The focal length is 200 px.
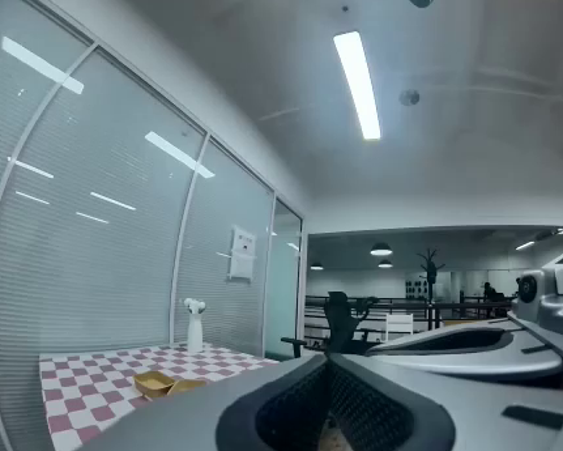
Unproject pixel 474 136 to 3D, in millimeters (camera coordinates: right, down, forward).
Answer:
(2468, -1322, 1789)

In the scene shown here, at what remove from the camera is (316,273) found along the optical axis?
4435mm

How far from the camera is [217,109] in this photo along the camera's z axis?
5.614ft

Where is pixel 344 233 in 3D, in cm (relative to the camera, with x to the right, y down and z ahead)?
(92.5, 10.6, 282.7)

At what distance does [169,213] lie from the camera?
51.04 inches

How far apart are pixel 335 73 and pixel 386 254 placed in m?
3.237

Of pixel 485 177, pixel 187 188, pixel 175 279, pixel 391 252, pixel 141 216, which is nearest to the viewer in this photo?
pixel 141 216

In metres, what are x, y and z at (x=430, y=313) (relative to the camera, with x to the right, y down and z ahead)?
(1.805, 1.055, 1.824)

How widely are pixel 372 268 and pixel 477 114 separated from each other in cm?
324.4

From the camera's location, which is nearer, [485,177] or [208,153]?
[208,153]

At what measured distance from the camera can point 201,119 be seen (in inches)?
61.63

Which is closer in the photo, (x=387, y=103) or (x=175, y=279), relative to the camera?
(x=175, y=279)

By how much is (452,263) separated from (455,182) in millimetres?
2037

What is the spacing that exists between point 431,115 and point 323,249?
3324mm

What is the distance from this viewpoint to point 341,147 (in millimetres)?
2704

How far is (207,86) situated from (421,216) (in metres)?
2.813

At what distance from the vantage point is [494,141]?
169.6 cm

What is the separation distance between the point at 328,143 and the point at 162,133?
2.098 m

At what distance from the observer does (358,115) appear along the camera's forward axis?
68.26 inches

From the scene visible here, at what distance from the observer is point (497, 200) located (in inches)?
65.96

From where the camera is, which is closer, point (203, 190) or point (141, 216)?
point (141, 216)

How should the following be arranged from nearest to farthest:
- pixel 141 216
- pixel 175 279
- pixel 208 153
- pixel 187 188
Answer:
1. pixel 141 216
2. pixel 175 279
3. pixel 187 188
4. pixel 208 153

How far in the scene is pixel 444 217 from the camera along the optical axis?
2.037 metres
